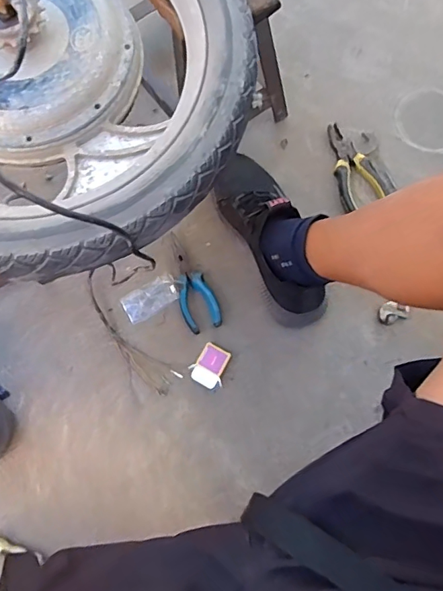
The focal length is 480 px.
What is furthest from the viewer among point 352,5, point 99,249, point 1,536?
point 352,5

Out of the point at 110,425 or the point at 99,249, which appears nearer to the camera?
the point at 99,249

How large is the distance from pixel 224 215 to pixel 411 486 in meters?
0.466

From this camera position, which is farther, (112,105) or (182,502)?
(182,502)

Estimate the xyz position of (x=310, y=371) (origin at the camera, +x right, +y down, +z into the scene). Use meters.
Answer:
(0.129, 0.111, 0.733)

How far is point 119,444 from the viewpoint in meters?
0.699

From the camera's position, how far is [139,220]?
428 mm

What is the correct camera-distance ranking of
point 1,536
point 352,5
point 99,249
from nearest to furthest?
1. point 99,249
2. point 1,536
3. point 352,5

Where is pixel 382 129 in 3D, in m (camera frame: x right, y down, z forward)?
(0.264, -0.276, 0.809)

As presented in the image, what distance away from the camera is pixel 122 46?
460mm

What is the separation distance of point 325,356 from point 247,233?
218mm

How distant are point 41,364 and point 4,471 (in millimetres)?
158

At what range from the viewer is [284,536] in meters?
0.431

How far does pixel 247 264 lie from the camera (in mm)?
761

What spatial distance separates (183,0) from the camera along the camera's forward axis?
0.492 m

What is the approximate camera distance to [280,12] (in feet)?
2.660

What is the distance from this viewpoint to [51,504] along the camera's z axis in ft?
2.220

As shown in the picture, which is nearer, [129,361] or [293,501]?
[293,501]

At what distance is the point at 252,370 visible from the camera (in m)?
0.726

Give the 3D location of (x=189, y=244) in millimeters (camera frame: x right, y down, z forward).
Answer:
(-52, -83, 773)

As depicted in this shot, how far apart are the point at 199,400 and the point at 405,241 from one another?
1.293ft

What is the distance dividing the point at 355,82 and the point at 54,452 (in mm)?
767

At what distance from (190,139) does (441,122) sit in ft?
1.839
